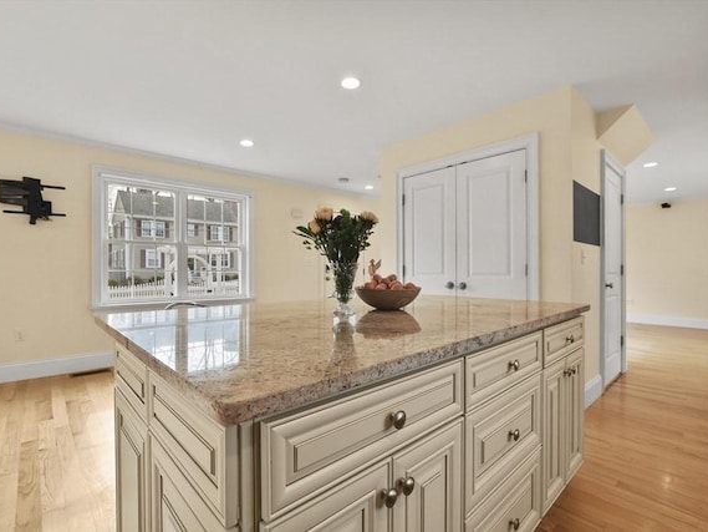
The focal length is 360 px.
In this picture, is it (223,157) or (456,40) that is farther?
(223,157)

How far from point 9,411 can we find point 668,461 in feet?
14.7

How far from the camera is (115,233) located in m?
4.06

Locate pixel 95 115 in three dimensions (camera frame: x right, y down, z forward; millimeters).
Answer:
(-2307, -1340, 3144)

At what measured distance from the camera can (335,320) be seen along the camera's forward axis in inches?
51.4

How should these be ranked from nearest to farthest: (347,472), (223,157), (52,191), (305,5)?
(347,472), (305,5), (52,191), (223,157)

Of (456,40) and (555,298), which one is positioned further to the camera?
(555,298)

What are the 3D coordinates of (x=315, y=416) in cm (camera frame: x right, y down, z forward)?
(-7, 27, 64)

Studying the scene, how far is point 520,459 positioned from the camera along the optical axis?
1295mm

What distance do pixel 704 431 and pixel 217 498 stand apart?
3.34 metres

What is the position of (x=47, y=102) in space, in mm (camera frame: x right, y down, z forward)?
(-2530, -1346, 2905)

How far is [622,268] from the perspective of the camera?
12.5 ft

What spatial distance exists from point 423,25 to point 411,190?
1901 mm

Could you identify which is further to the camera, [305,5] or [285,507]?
[305,5]

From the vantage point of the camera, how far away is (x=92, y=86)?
8.65 feet

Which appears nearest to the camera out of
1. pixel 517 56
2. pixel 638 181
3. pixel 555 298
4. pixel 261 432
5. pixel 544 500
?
pixel 261 432

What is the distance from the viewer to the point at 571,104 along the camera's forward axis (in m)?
2.74

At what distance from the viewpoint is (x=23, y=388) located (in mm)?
3214

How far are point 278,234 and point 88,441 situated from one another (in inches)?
144

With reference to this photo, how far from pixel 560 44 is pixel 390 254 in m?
2.39

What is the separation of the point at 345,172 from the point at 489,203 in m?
2.51

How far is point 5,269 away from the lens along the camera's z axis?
336cm

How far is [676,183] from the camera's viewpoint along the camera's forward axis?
572 cm
